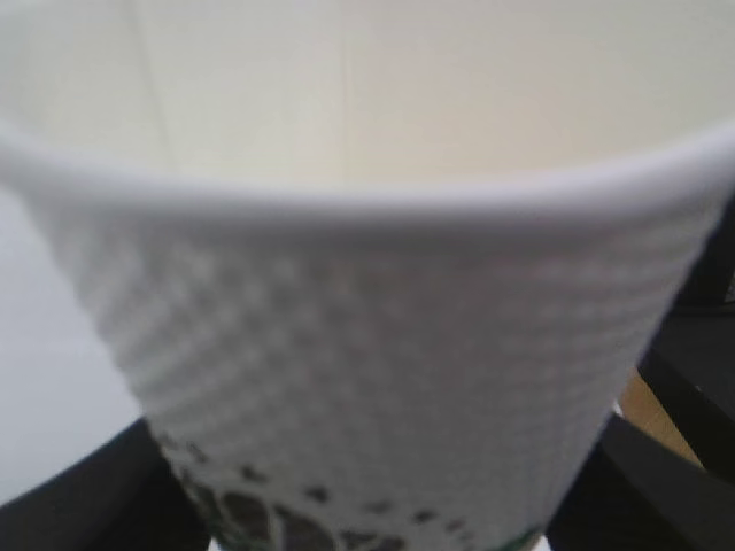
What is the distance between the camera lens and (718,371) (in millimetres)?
341

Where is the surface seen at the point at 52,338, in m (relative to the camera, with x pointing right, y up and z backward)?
(-0.208, -0.053, -0.375)

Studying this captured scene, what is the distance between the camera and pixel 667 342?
36.1 centimetres

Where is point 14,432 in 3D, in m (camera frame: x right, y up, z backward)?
(-0.192, -0.095, -0.310)

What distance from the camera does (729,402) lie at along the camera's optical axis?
0.32m

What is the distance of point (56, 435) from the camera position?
30.7 centimetres

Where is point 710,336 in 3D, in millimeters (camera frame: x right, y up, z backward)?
(220, -52, -367)

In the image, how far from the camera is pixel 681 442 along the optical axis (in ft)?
1.03

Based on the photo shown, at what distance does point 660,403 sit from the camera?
13.18 inches

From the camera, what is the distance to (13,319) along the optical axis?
0.39m

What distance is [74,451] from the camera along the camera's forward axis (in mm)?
297

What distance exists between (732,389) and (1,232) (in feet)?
1.82

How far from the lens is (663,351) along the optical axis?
354mm
